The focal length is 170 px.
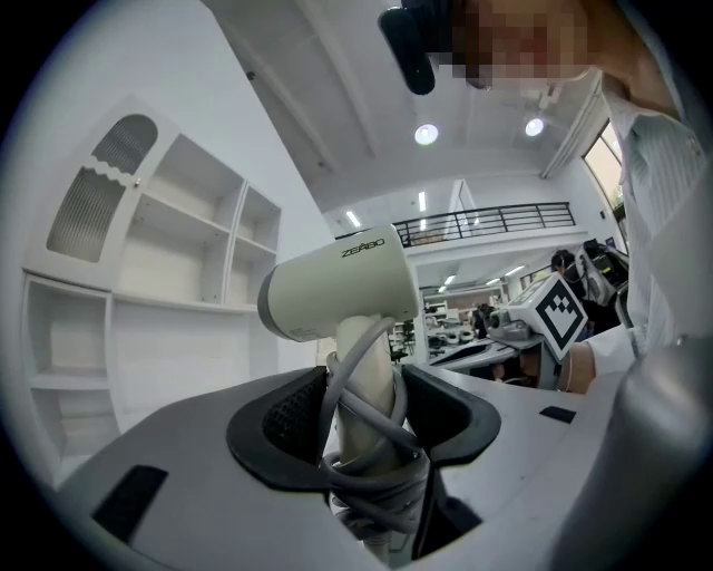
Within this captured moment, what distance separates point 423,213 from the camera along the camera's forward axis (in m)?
5.389

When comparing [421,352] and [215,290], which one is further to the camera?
[421,352]

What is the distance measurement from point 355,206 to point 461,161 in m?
3.528

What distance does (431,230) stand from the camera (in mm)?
4238

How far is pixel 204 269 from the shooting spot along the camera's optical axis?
648 mm

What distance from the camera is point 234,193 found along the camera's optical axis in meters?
0.685

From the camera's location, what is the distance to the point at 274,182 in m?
1.209

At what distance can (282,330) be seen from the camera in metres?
0.103

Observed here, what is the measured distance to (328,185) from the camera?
473.5 centimetres

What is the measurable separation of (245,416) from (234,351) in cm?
103.4

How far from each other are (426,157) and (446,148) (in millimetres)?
629

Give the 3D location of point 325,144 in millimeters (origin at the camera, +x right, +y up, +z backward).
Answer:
(-938, 3709, -3656)

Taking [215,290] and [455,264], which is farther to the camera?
[455,264]

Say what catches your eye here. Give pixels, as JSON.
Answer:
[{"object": "grey cord", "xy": [377, 425]}]

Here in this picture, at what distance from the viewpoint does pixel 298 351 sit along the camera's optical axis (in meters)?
1.263

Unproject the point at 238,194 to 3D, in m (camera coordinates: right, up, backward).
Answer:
(-0.600, 0.441, -0.662)

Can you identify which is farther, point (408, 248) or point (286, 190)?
point (408, 248)

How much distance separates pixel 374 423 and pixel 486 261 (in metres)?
5.146
